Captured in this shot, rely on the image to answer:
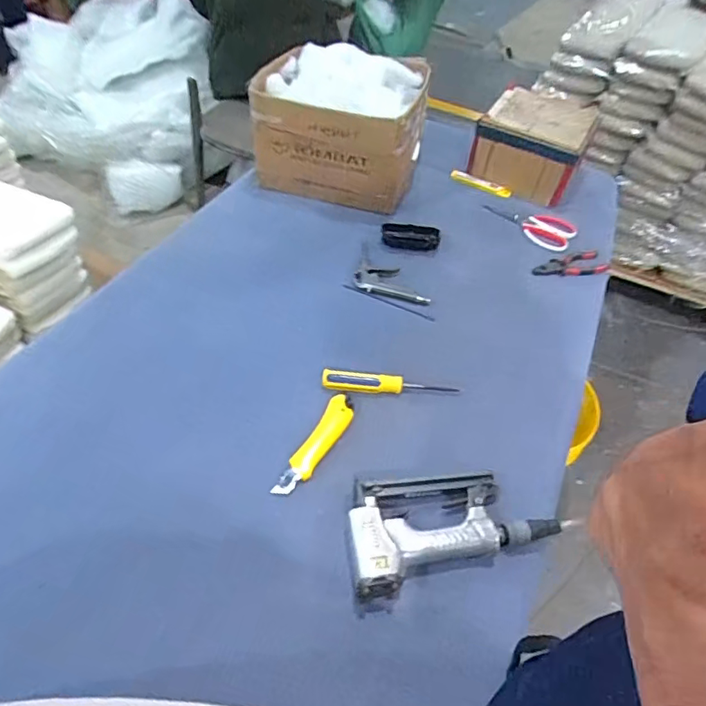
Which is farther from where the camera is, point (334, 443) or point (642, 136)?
point (642, 136)

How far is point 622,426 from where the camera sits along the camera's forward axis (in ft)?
5.36

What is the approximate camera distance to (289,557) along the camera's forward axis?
565 millimetres

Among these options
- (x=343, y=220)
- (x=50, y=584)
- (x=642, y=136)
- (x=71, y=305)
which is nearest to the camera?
(x=50, y=584)

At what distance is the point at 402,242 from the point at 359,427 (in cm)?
40.2

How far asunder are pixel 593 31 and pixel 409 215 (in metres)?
1.03

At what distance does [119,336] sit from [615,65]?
1.59m

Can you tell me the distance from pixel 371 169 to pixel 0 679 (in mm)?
897

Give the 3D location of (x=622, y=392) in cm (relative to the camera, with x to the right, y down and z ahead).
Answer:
(90.7, 13.3, 170.2)

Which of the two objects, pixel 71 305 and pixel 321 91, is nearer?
pixel 321 91

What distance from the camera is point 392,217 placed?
0.99m

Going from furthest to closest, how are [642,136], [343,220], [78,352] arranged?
[642,136] → [343,220] → [78,352]

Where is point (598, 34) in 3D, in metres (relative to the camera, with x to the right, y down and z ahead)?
(0.726, -0.941, 1.491)

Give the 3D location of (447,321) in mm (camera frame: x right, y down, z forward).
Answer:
(163, -55, 874)

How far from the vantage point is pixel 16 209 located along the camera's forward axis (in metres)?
1.18

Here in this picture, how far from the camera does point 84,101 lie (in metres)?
2.19

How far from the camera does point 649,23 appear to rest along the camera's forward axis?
4.534 ft

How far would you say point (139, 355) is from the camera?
807 millimetres

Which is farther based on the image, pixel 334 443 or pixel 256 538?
pixel 334 443

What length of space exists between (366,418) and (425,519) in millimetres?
162

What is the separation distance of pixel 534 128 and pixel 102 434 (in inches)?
37.62

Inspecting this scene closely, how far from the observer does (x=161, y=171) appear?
2.24m

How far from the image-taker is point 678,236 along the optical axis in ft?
5.82
